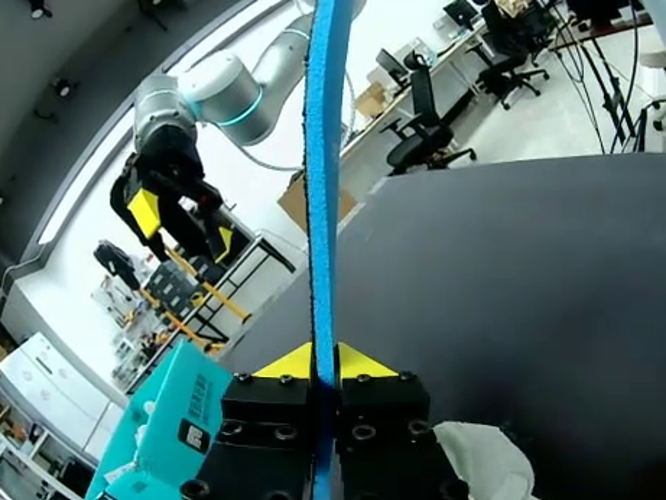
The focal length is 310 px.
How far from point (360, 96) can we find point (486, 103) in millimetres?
1571

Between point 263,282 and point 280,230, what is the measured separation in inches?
24.02

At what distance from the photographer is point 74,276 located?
263.5cm

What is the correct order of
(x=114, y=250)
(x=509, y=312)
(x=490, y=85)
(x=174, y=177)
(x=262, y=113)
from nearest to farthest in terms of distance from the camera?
(x=509, y=312) < (x=174, y=177) < (x=262, y=113) < (x=114, y=250) < (x=490, y=85)

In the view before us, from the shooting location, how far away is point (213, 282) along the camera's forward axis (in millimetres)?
2625

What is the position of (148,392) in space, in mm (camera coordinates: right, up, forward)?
(-452, -363, 596)

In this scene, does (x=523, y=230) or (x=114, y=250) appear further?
(x=114, y=250)

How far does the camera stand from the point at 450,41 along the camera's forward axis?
3.200m

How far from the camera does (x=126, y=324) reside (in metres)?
2.841

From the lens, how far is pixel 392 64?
2717 mm

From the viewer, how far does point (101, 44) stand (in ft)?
6.001

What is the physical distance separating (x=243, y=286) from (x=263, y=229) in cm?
68.0

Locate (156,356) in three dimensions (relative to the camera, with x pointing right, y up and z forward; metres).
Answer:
(-1.731, -1.085, 2.538)

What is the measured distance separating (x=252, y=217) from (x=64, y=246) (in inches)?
94.46

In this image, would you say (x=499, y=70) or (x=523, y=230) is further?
(x=499, y=70)

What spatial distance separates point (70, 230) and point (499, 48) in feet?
16.407

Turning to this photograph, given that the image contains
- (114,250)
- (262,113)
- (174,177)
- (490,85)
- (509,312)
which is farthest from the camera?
(490,85)

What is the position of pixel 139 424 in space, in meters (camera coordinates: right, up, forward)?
(-0.474, -0.445, 0.555)

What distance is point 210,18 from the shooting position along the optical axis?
89.08 inches

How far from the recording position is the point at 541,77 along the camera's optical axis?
88.61 inches

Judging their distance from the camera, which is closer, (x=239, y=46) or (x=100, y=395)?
(x=100, y=395)

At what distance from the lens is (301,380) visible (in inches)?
3.37

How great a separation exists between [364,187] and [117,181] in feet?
7.981
